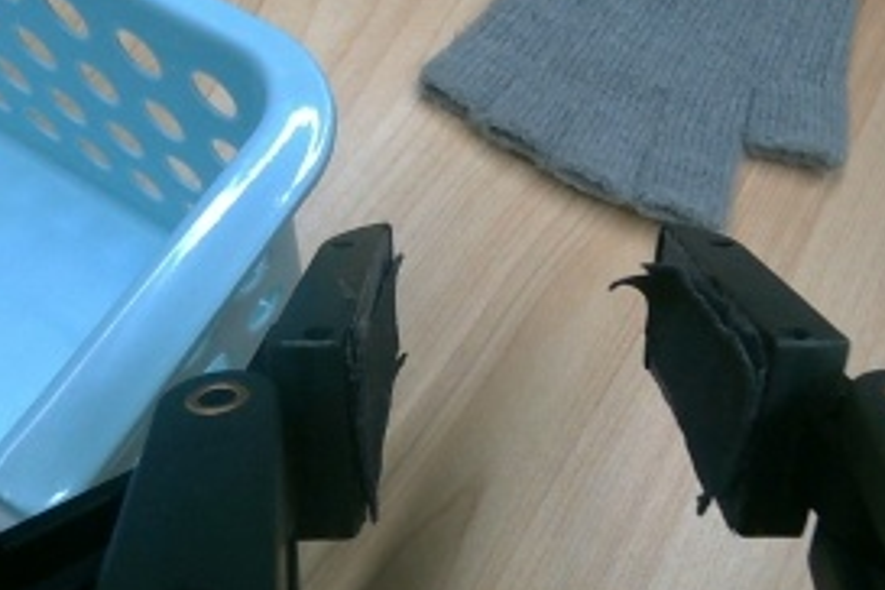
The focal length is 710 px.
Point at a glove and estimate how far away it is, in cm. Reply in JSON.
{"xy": [672, 72], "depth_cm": 21.0}
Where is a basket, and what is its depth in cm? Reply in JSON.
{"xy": [260, 85], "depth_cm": 9.6}
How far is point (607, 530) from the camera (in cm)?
15.4
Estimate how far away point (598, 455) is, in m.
0.16
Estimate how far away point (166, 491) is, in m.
0.06
